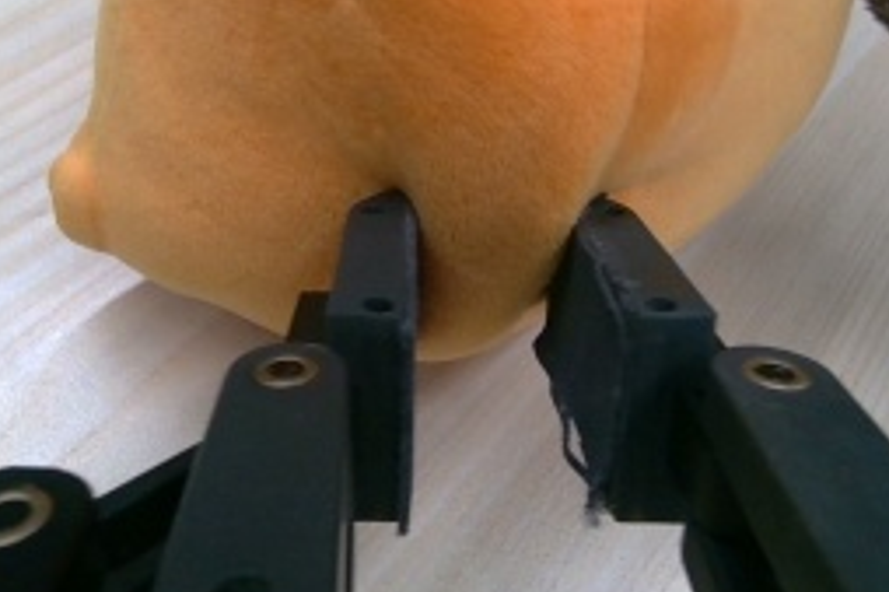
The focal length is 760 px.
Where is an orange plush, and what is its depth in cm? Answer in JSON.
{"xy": [484, 1], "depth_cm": 9.5}
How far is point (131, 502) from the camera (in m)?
0.065
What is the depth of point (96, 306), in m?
0.152
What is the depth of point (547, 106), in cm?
8.8
